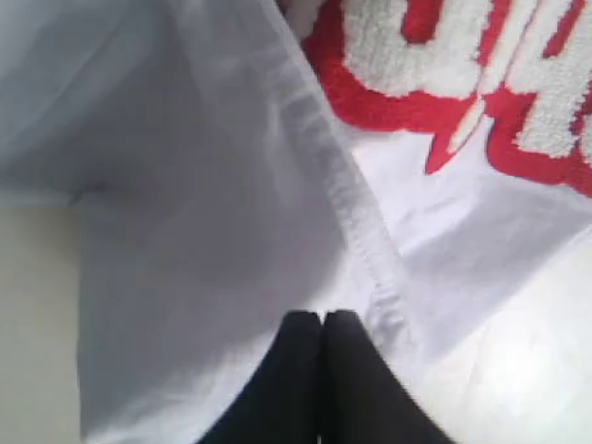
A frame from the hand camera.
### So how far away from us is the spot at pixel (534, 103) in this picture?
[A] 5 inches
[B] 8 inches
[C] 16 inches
[B] 8 inches

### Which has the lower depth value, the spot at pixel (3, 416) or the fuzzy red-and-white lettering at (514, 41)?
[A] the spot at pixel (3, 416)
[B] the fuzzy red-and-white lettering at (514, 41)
[B] the fuzzy red-and-white lettering at (514, 41)

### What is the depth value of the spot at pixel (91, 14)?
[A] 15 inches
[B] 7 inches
[B] 7 inches

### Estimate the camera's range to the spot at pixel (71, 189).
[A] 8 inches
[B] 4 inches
[A] 8 inches

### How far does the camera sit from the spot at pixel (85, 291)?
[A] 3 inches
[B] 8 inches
[B] 8 inches

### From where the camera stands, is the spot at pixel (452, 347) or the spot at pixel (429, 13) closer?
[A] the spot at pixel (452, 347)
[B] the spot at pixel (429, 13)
[B] the spot at pixel (429, 13)

